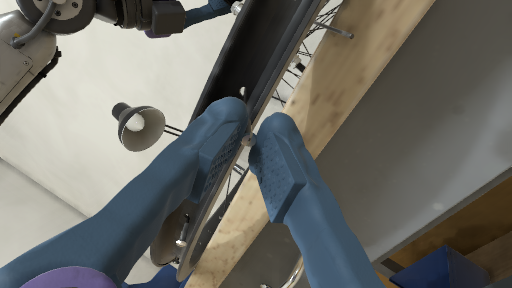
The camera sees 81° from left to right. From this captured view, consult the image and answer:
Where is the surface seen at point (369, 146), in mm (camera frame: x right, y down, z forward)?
(95, 2, 253)

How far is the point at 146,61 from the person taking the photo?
1068mm

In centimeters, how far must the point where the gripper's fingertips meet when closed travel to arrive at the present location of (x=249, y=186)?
12.7

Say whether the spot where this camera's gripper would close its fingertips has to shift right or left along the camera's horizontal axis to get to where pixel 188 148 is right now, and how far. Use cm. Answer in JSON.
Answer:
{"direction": "left", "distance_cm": 1.8}

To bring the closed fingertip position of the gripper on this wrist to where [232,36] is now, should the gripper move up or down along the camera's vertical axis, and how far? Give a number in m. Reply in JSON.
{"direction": "up", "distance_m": 0.044}

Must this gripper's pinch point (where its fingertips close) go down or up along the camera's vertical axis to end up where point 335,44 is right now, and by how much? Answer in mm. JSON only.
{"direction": "up", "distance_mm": 49}

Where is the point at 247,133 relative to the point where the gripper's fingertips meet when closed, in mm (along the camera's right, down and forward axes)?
(0, 1, -9)

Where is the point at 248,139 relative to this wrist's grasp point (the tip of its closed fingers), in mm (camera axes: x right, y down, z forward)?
(0, 4, -9)

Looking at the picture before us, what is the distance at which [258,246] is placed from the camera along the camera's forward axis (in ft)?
1.29

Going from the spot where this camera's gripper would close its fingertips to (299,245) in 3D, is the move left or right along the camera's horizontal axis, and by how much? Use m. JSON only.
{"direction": "right", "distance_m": 0.018}

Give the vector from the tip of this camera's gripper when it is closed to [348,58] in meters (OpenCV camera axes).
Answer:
(0.054, -0.042, 0.032)

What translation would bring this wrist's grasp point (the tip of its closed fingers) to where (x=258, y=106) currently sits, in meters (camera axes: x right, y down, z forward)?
(0.004, -0.012, 0.009)

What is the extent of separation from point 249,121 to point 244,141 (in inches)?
0.55

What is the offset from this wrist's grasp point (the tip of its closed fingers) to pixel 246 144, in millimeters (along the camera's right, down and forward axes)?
(-1, 6, -7)

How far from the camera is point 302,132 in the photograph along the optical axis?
0.20m

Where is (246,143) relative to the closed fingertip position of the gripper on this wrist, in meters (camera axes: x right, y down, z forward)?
(-0.001, 0.005, -0.007)

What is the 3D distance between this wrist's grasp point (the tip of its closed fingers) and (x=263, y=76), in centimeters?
3.7

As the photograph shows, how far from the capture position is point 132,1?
32.6cm
